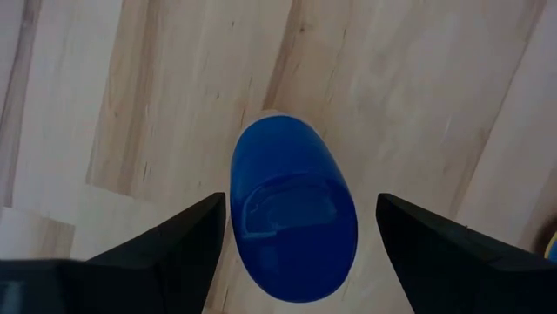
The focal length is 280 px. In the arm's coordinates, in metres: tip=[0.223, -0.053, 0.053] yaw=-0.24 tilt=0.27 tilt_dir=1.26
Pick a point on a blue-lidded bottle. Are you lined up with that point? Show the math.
Blue-lidded bottle: pixel (291, 214)
Where the gripper would land: (306, 209)
Error right in the picture ≈ -0.007 m
Error up in the picture ≈ 0.005 m
Picture right, in the arm's axes = (cos(yaw), sin(yaw)) = (cos(-0.24), sin(-0.24)) = (0.971, -0.238)
Picture up, in the arm's axes = (-sin(yaw), cos(yaw)) = (0.238, 0.971)
Move = error right × picture right + error up × picture up = -0.007 × (0.971, -0.238) + 0.005 × (0.238, 0.971) = (-0.006, 0.007) m
Goal = tip + move = (0.223, -0.053) + (-0.006, 0.007) = (0.217, -0.046) m
Distance to move = √((-0.006)² + 0.007²) = 0.009 m
Lined up (within 0.02 m)? 0.009 < 0.02, so yes
